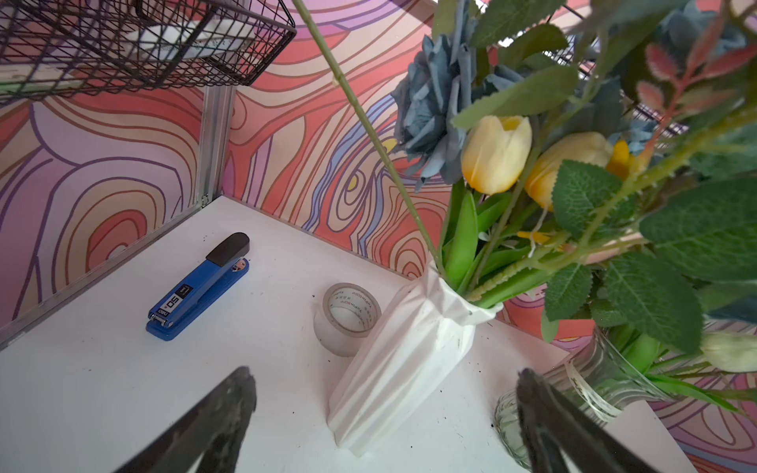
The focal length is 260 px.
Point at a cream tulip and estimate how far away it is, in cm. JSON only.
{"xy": [498, 146], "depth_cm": 13.4}
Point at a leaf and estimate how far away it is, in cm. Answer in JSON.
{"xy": [650, 293], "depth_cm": 11.5}
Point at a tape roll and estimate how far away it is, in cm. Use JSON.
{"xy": [348, 314], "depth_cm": 44.9}
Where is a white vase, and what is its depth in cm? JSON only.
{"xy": [419, 340], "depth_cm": 21.5}
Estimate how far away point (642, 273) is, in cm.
11.7
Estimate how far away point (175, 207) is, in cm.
49.6
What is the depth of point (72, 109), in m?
0.273
